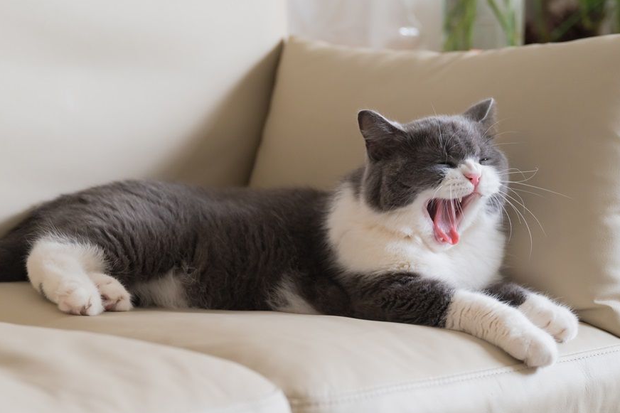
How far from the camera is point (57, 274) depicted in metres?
1.36

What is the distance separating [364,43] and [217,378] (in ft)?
5.68

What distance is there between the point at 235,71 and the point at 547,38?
133 cm

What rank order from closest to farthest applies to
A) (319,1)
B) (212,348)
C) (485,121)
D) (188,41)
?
1. (212,348)
2. (485,121)
3. (188,41)
4. (319,1)

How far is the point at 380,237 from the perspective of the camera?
1.42 metres

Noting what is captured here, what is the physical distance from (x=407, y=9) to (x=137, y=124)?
3.72ft

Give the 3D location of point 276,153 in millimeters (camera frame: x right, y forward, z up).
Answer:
(-74, 1852, 114)

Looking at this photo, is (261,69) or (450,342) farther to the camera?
(261,69)

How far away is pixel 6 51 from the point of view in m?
1.60

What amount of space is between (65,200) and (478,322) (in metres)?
0.83

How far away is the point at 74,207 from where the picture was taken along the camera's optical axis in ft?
5.12

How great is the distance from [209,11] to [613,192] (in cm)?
95

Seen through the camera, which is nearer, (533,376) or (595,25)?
(533,376)

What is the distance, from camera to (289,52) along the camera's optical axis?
194cm

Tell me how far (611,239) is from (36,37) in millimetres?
1114

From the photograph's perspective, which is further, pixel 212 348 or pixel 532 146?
pixel 532 146

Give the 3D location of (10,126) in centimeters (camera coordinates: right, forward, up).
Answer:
(-56, 160, 15)

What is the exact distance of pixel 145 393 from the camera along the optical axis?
88 centimetres

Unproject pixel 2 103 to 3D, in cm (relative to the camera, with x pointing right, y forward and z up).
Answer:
(-58, 159, 19)

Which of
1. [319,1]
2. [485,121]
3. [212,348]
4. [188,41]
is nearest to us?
[212,348]

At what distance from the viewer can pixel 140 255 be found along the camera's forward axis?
153 centimetres

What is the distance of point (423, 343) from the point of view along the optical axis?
3.65 ft

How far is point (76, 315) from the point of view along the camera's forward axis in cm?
129
